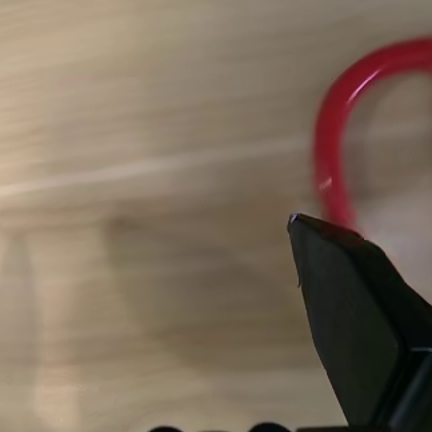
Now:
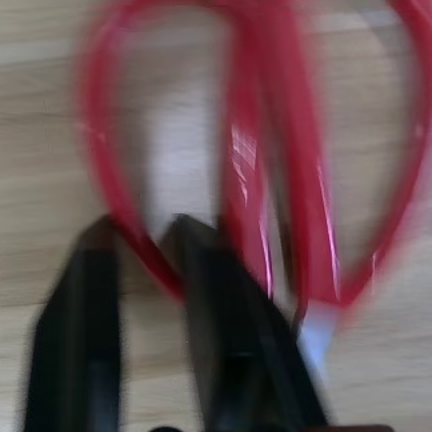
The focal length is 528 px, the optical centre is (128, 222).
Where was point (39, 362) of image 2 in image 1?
on the gripper
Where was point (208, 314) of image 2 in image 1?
on the gripper
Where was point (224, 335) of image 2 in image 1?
on the gripper
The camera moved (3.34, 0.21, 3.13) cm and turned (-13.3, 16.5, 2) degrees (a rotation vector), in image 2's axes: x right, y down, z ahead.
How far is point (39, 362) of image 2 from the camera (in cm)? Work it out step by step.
In image 1: it moves with the camera, so can't triangulate
Estimated depth ≈ 9.0 cm
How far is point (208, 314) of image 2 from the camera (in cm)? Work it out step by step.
In image 1: it moves with the camera, so can't triangulate
Estimated depth ≈ 9.4 cm
